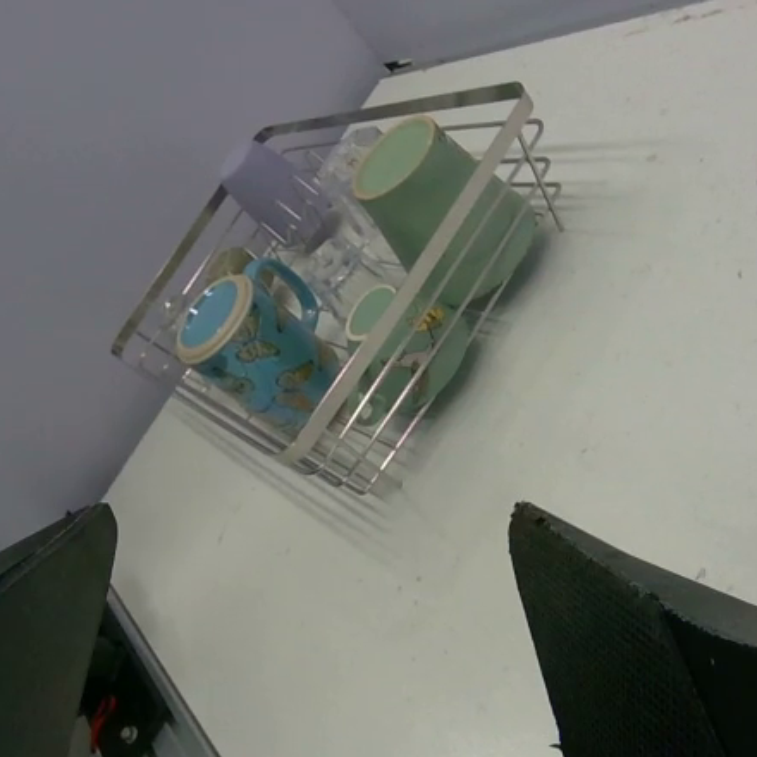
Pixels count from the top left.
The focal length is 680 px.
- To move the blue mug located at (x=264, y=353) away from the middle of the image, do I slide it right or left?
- left
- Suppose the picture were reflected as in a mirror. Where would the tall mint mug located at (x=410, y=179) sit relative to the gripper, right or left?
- left
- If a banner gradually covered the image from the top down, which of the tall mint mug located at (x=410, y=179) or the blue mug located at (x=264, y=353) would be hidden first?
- the tall mint mug
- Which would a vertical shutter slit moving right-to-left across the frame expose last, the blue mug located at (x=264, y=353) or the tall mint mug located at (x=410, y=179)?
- the blue mug
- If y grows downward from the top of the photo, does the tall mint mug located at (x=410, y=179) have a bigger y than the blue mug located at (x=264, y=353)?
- no
